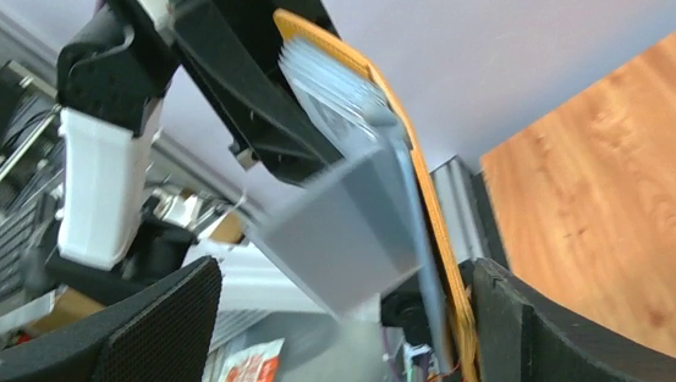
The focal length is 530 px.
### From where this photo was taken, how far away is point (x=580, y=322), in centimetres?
Roughly 9.4 cm

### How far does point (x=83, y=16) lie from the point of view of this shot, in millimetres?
Roughly 665 mm

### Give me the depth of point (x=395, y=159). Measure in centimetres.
Roughly 18.0 cm

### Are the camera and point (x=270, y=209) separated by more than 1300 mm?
No

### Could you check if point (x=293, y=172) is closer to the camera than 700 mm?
Yes

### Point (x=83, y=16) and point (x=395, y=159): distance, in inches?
Roughly 24.5 in

